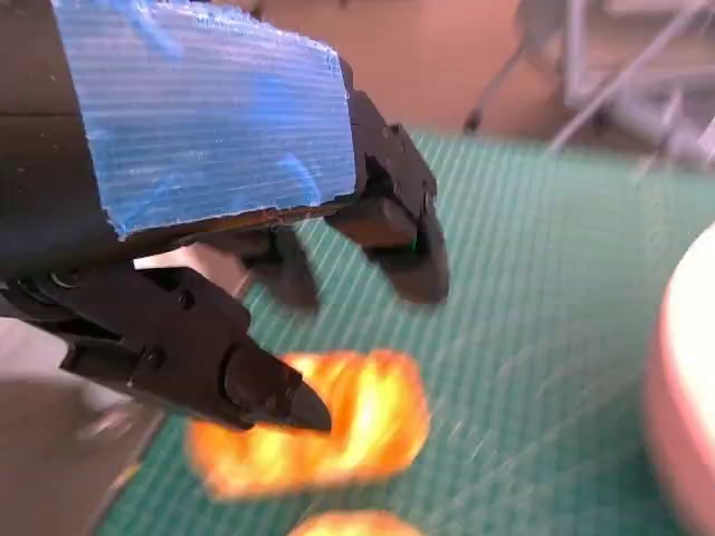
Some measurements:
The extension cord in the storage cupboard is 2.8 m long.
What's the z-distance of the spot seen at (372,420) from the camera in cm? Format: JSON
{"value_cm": 20.1}

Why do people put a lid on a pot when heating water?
A lid keeps the heat in, so the water boils faster.

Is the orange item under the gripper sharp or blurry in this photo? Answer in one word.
Blurry

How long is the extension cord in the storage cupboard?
The extension cord is 2.8 m long.

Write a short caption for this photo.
Robot gripper above a green surface

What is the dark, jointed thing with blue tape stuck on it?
A robotic gripper

